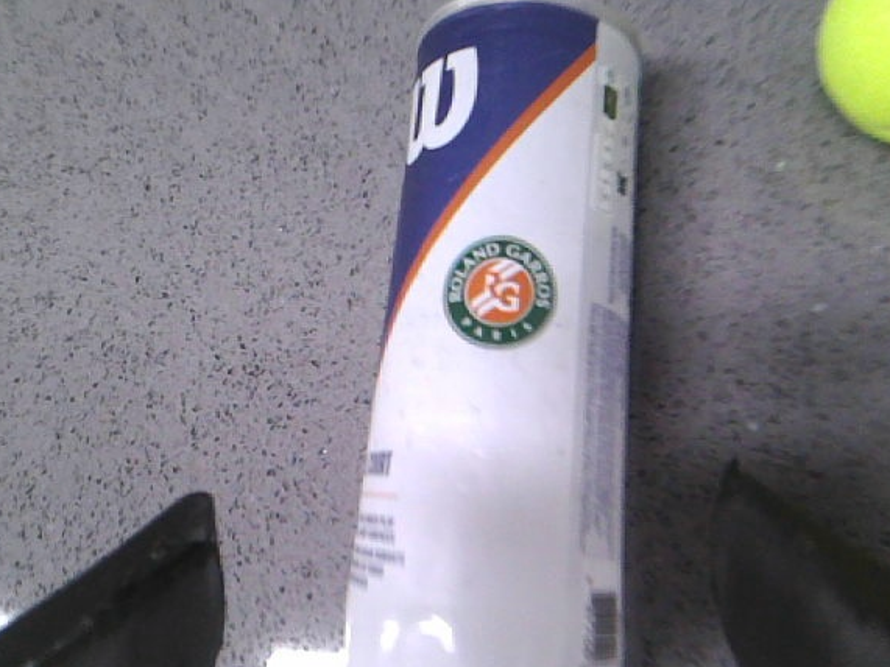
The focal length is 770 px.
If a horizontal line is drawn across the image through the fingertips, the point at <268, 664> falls below it.
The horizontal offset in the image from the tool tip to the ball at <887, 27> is 12 cm to the right.
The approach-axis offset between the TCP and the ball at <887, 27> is 14 cm.
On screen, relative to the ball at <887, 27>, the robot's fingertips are lower.
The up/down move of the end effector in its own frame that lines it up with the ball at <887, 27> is 7 cm up.
